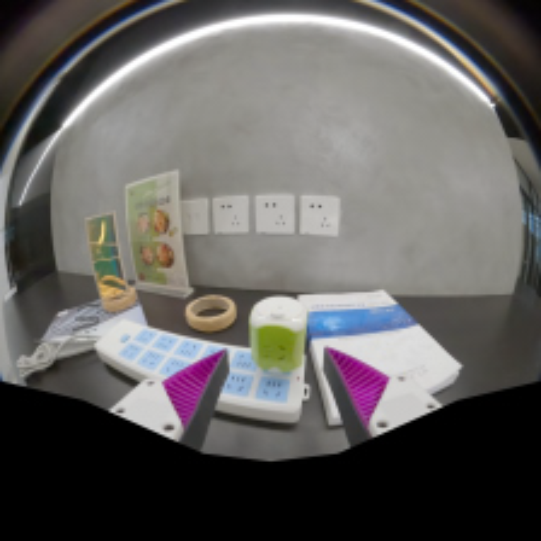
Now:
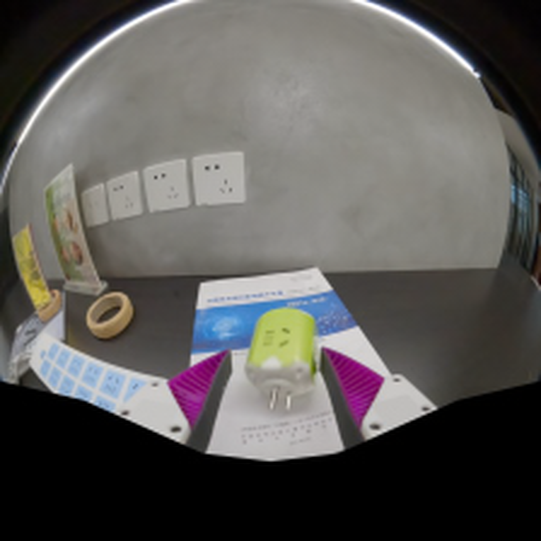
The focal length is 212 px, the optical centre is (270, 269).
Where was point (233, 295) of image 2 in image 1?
[329, 304]
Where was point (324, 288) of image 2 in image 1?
[391, 303]
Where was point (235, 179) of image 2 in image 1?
[332, 218]
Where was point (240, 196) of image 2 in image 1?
[334, 231]
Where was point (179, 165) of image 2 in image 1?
[289, 199]
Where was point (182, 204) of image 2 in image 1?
[288, 230]
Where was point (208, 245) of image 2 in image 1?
[303, 266]
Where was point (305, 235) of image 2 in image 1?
[376, 265]
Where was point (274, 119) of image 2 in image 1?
[361, 175]
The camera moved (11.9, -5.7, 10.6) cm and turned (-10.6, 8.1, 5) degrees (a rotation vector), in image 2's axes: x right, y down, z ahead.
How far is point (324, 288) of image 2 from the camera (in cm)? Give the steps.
Same point in image 1: (391, 303)
Lens distortion: too large to triangulate
Estimated depth: about 33.0 cm
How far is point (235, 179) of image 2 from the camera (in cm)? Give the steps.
Same point in image 1: (332, 218)
Lens distortion: too large to triangulate
Estimated depth: about 32.4 cm
